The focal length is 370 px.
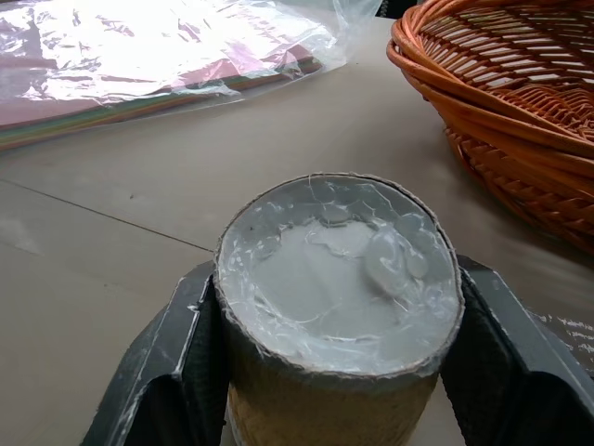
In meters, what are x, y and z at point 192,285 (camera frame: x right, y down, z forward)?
(-0.021, 0.013, 0.078)

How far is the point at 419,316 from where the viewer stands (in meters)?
0.07

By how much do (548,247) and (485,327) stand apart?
0.427 feet

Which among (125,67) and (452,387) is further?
(125,67)

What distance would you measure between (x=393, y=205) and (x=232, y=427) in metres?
0.08

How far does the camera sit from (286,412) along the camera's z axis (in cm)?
7.3

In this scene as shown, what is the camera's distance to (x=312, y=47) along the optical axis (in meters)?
0.31

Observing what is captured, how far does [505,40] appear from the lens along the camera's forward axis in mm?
256

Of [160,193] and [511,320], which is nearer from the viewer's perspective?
[511,320]

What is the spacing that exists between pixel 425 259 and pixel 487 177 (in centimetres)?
13.7

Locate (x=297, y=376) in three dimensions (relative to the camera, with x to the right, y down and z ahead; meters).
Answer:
(0.001, 0.027, 0.064)

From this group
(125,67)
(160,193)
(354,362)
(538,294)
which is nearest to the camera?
(354,362)

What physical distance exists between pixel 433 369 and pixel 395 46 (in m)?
0.18

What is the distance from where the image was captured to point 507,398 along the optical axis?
2.47 inches

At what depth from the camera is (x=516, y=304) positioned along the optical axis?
0.07m

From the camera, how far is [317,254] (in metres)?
0.08

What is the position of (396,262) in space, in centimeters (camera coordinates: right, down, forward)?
(2.2, 0.8, 7.6)

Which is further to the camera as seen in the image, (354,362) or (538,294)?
(538,294)

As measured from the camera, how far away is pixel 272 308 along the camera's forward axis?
0.07 m

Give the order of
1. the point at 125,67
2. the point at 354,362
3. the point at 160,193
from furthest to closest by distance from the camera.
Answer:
the point at 125,67 > the point at 160,193 > the point at 354,362

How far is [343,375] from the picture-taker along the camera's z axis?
0.202ft

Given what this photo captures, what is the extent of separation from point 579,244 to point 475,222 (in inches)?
1.70

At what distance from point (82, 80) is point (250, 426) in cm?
24.5
